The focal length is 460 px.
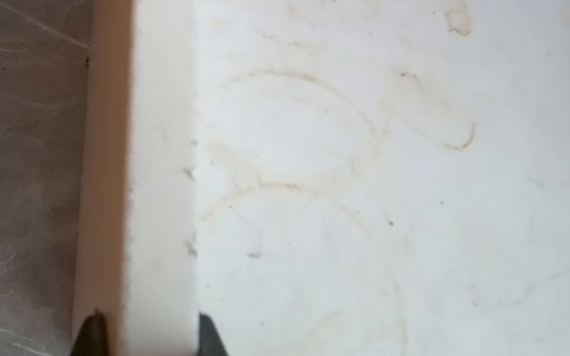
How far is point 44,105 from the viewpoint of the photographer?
0.324 metres

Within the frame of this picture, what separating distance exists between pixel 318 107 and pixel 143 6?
0.063 meters

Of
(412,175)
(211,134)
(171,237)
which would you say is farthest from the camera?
(412,175)

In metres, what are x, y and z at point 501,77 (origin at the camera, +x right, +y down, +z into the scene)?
(0.065, -0.031, 0.164)

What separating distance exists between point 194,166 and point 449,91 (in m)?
0.098

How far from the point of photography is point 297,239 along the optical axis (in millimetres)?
127

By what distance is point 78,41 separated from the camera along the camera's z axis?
339mm

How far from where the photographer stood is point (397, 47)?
14.8 cm

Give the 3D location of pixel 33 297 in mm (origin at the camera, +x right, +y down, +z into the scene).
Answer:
(-179, 83, 313)

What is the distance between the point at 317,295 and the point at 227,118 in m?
0.047

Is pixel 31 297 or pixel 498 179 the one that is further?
pixel 31 297

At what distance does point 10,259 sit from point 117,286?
28.7 centimetres

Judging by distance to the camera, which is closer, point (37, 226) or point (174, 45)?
point (174, 45)

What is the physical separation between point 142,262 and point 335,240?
2.54 inches

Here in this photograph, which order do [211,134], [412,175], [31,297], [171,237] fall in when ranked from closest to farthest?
1. [171,237]
2. [211,134]
3. [412,175]
4. [31,297]

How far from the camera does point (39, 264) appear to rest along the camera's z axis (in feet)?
1.037

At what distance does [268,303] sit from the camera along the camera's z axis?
0.122 m

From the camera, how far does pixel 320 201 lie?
0.131 meters

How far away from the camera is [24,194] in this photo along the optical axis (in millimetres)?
314

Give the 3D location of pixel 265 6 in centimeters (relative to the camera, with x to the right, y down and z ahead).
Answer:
(-0.5, -4.6, 12.9)

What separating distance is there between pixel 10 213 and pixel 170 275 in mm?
292

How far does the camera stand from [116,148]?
87mm
